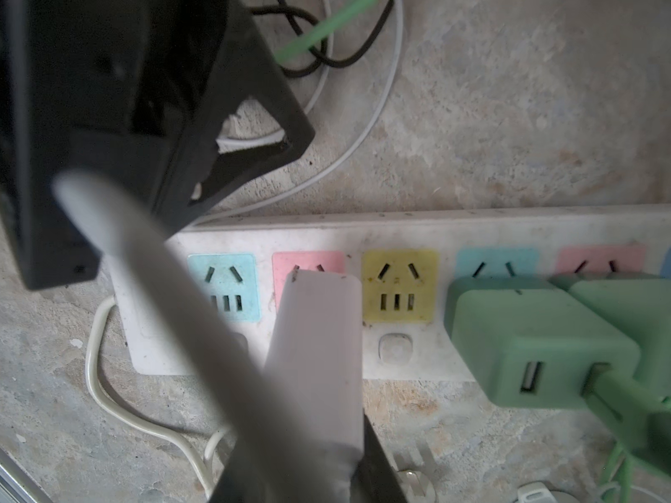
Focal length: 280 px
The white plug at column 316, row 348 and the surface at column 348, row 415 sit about 2 centimetres from each other.
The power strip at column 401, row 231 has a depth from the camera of 13 centimetres.
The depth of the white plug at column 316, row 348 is 8 centimetres.
